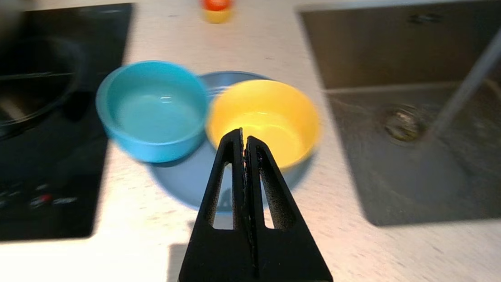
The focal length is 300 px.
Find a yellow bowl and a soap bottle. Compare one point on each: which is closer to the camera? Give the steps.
Yellow bowl: at (263, 106), depth ≈ 35.7 cm
Soap bottle: at (214, 11), depth ≈ 47.3 cm
Compare the depths: 35.7 < 47.3
Closer to the camera: yellow bowl
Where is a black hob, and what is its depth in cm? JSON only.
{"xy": [11, 174], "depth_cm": 34.8}
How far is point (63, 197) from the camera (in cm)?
32.9
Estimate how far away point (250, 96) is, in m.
0.354
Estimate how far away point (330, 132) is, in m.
0.360
